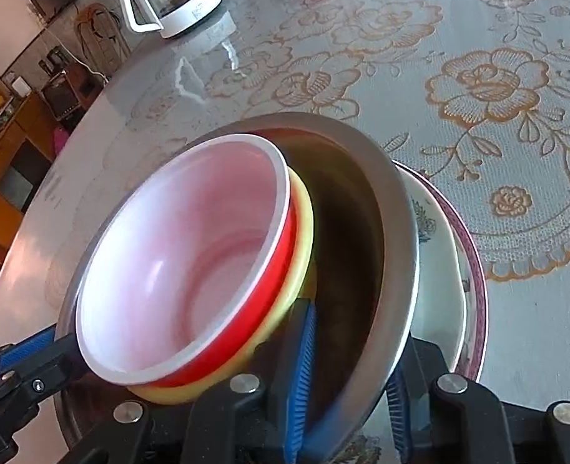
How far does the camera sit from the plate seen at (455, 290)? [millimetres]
122 mm

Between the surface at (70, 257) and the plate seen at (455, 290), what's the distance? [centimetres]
36.3 cm

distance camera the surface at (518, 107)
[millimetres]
197 mm

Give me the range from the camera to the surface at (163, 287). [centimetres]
18.6 cm

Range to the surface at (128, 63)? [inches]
28.0 in

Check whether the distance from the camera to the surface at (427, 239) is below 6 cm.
Nope

